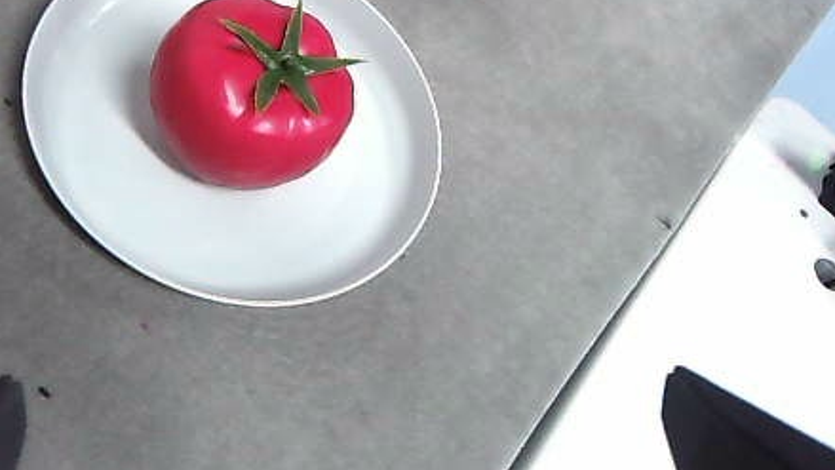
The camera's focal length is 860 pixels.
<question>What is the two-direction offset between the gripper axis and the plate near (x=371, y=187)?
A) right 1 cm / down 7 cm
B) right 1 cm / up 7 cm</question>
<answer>A) right 1 cm / down 7 cm</answer>
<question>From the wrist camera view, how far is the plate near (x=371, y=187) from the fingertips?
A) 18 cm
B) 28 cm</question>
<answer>B) 28 cm</answer>
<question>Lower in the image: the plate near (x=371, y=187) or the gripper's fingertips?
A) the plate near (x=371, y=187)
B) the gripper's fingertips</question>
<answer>B) the gripper's fingertips</answer>
